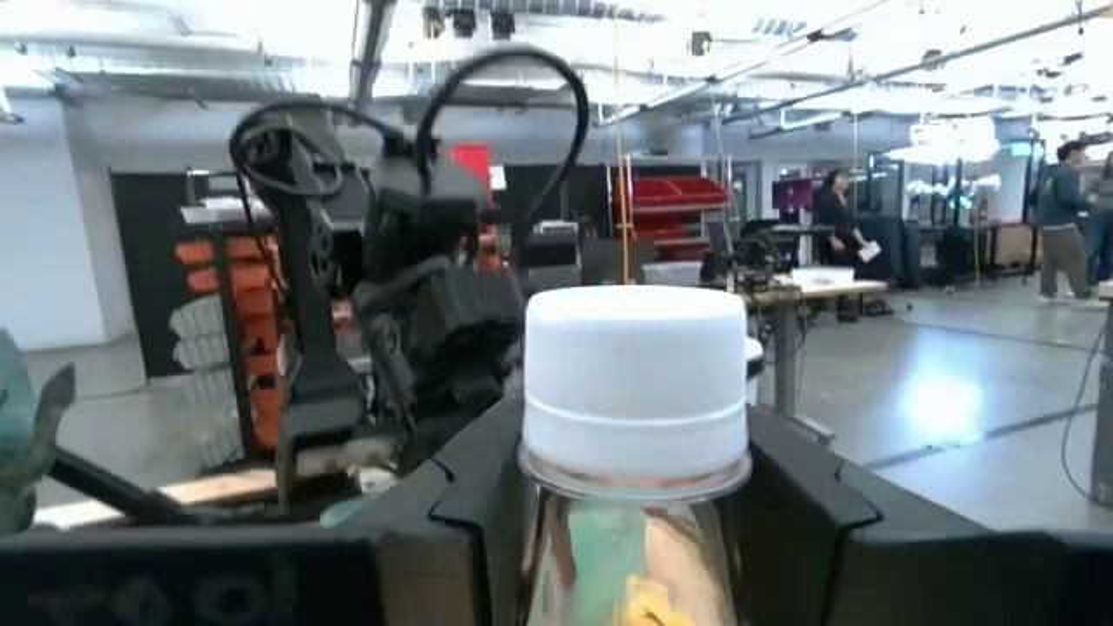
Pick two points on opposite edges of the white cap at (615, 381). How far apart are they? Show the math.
True span ≈ 3.0 cm
Edges: (524, 381), (745, 381)
Span in pixels = 745 - 524 = 221 px
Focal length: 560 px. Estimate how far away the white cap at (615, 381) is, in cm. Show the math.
Distance from the camera = focal length · true span / span in pixels = 560 · 3.0 / 221 = 7.6 cm
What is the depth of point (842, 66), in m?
4.67
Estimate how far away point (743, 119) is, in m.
4.85
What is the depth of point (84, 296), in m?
4.31
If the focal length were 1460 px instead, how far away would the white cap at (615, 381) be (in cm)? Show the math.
Distance from the camera = focal length · true span / span in pixels = 1460 · 3.0 / 221 = 19.8 cm
